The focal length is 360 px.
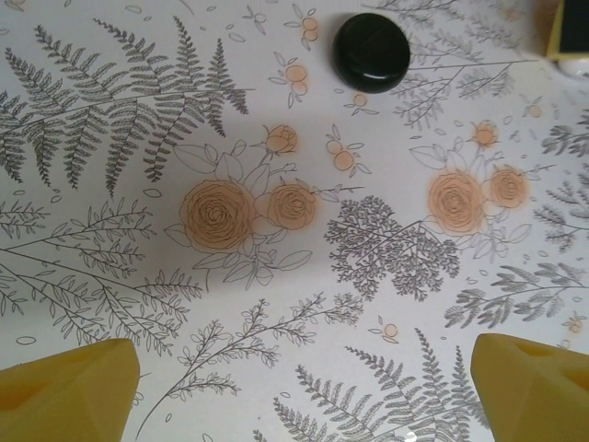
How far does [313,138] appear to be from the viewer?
21.4 cm

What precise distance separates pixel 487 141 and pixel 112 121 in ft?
0.76

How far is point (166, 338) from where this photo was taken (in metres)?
0.18

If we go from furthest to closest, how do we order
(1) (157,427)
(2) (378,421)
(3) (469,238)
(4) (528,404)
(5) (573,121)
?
(5) (573,121) → (3) (469,238) → (2) (378,421) → (1) (157,427) → (4) (528,404)

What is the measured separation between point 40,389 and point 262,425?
5.48 inches

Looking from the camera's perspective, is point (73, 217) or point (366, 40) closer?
point (73, 217)

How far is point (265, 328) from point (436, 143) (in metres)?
0.16

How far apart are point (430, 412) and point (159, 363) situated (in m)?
0.15

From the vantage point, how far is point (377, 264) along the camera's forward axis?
0.21 metres

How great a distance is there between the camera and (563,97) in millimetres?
261

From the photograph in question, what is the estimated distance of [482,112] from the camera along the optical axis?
243 millimetres

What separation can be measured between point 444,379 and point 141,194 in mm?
199

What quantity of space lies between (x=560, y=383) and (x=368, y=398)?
146 millimetres

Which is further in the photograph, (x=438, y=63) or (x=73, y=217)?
(x=438, y=63)

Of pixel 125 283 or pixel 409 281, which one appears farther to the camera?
pixel 409 281

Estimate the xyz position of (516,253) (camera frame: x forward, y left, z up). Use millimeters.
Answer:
(230, -142, -21)

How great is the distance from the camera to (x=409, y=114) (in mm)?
231

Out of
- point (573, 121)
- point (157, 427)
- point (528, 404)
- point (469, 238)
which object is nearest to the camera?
point (528, 404)

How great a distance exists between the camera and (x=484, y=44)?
9.99 inches

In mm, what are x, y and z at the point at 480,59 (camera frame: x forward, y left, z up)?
(251, -130, 115)

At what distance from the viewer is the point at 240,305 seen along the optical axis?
0.19 m

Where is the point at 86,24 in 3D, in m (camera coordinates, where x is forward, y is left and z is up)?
(0.198, 0.118, 0.110)

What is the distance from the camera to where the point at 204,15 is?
21.4cm
